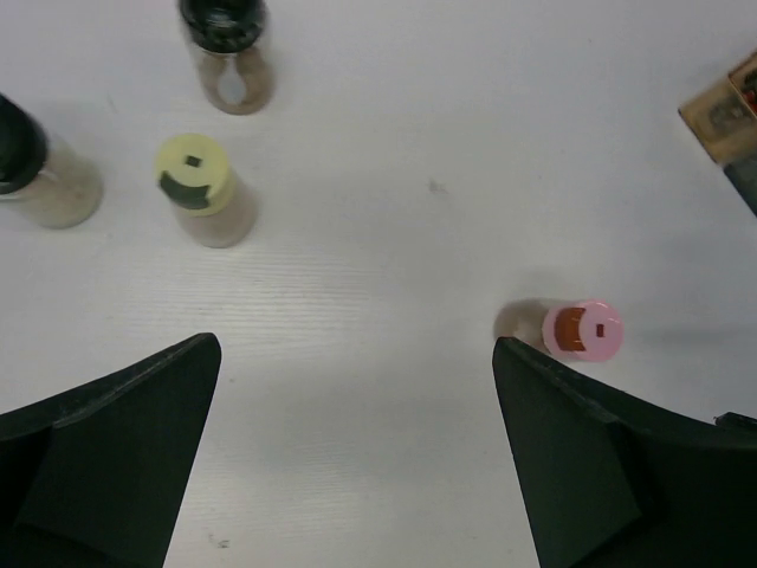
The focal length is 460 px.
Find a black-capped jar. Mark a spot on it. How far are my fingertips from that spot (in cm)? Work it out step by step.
Where the fingertips would meet: pixel (356, 344), depth ≈ 14.9 cm
Black-capped jar: pixel (225, 30), depth ≈ 31.1 cm
Forward = object depth − fingertip depth = 31.1 − 14.9 = 16.2 cm
Right of the fingertips ≈ -9.5 cm
Down from the fingertips ≈ -19.4 cm
Total distance = √(forward² + right² + down²) = √(16.2² + (-9.5)² + (-19.4)²) = 27.0 cm
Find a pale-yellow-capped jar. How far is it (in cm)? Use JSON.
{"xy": [214, 207], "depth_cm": 31.3}
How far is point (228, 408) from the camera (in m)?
0.38
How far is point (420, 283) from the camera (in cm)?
42.0
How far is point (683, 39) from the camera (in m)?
0.50
